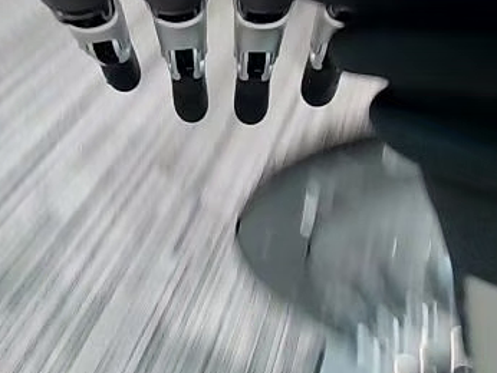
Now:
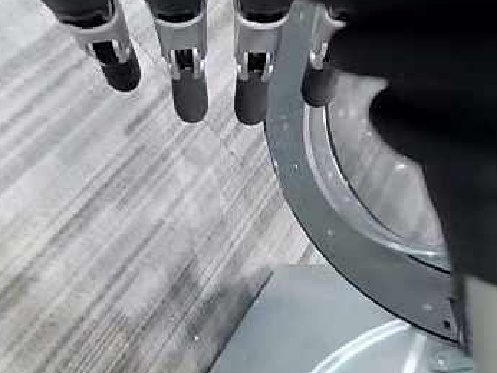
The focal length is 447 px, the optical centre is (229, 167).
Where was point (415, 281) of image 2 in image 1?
hidden
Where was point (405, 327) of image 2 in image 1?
out of view
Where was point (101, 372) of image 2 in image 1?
out of view
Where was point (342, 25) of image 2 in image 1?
on the gripper
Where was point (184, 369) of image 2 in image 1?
out of view
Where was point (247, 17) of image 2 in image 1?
on the gripper
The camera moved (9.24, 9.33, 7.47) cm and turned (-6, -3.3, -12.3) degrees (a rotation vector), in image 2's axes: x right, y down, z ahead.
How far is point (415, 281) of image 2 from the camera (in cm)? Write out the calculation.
Same point in image 1: hidden, so can't triangulate
Estimated depth: about 43.0 cm
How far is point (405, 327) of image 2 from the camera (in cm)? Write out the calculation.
Same point in image 1: out of view, so can't triangulate
Estimated depth: about 48.2 cm
